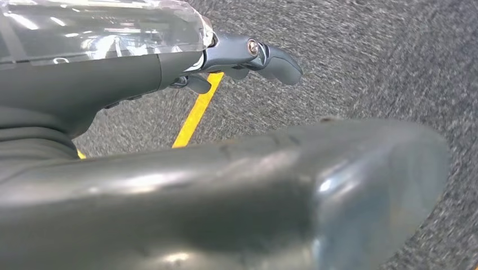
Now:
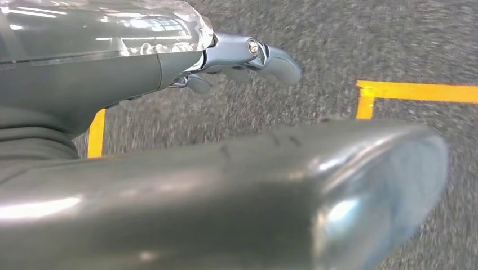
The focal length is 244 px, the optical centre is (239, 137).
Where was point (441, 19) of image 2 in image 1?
out of view
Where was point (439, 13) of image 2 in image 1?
out of view
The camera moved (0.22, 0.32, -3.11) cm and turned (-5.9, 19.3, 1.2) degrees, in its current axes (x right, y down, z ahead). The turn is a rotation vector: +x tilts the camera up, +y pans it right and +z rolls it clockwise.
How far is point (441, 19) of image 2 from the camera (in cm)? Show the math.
Match in image 1: out of view, so can't triangulate
Depth ≈ 46.4 cm
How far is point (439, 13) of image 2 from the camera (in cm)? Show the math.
Match in image 1: out of view, so can't triangulate
Depth ≈ 46.3 cm
